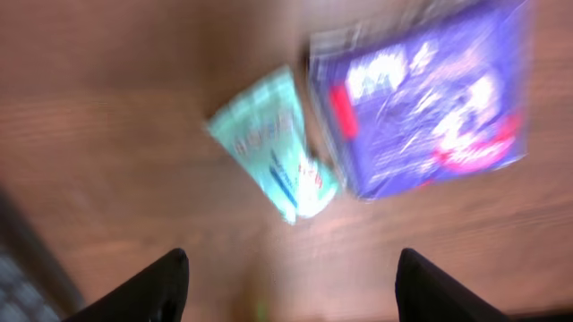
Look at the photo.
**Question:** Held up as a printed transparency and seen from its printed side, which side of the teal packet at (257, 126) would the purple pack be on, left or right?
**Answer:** Right

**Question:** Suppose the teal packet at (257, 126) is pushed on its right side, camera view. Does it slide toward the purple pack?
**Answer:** No

